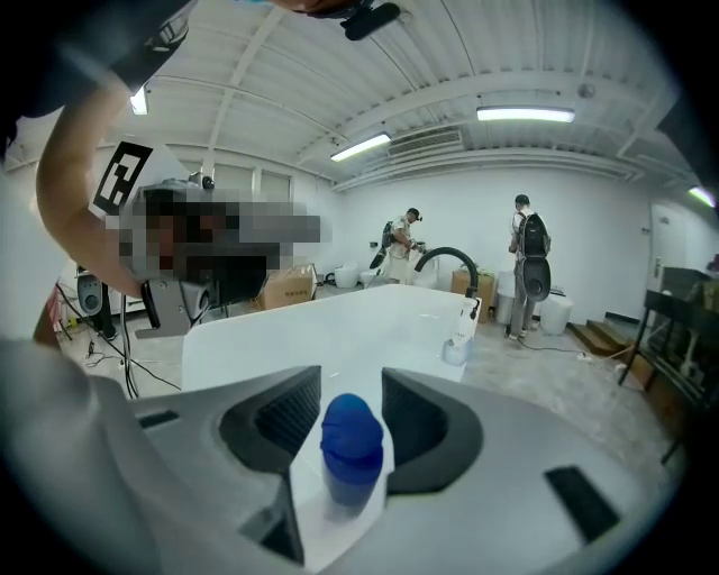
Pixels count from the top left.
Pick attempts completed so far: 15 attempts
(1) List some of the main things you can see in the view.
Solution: I can see a blue object between gripper jaws, a white tabletop, a black curved hose, cardboard boxes, ceiling lights and people in the background.
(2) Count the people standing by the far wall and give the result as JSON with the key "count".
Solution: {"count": 2}
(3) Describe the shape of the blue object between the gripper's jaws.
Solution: It is roughly cylindrical with a rounded top.
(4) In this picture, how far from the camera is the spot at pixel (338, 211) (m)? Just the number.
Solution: 4.1
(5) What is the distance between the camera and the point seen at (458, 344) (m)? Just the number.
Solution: 0.3
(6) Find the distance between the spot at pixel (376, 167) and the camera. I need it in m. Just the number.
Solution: 3.0
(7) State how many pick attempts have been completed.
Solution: 15 attempts
